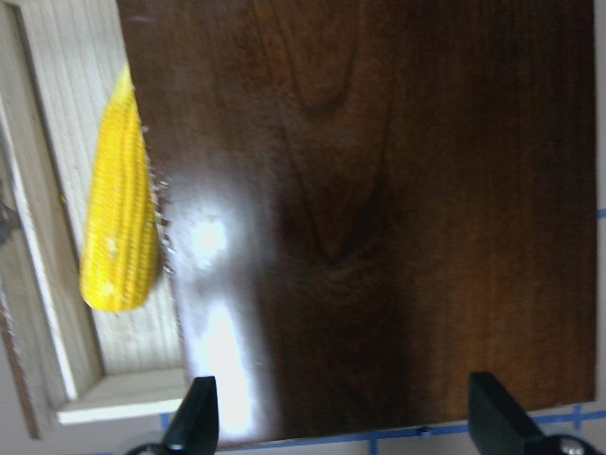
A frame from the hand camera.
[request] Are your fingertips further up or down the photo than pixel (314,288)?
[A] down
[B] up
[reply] A
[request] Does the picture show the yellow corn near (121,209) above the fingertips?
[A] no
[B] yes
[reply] B
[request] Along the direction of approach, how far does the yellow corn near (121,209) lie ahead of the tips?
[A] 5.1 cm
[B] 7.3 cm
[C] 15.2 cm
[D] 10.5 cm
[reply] C
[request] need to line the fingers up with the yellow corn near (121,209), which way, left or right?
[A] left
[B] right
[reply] A
